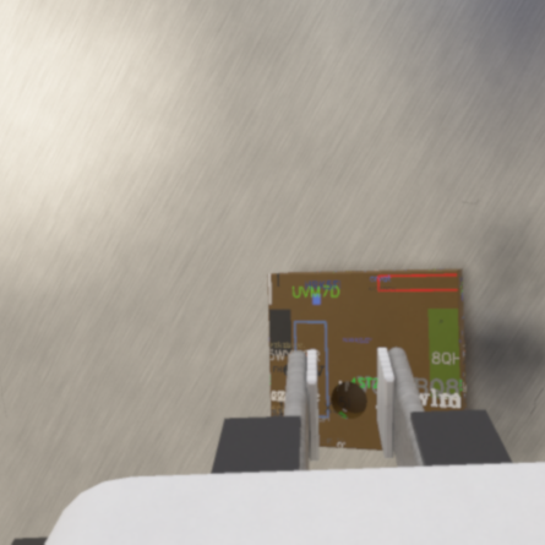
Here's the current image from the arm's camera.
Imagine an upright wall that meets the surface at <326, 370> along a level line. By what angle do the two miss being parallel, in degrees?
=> 90
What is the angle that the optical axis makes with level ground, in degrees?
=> 69
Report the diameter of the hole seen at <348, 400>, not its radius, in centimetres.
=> 1.2
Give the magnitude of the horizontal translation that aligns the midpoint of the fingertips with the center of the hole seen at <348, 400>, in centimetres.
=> 1.9
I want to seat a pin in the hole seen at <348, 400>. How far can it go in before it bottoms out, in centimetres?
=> 0.8
